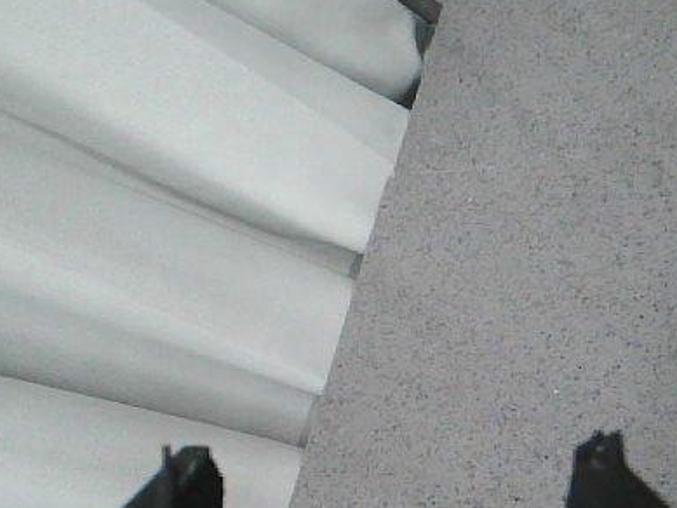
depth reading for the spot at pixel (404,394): 574 mm
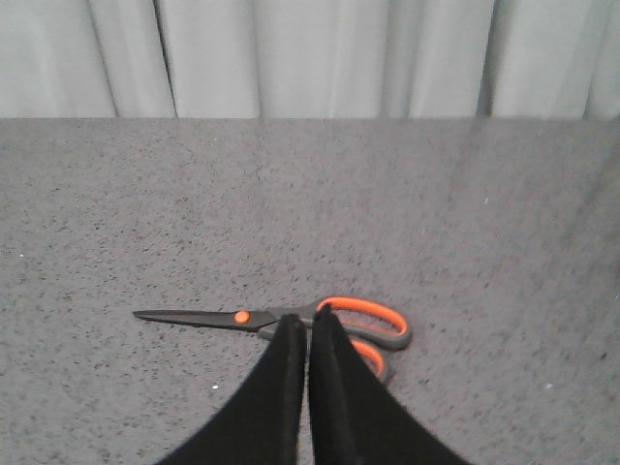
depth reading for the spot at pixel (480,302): 374 mm
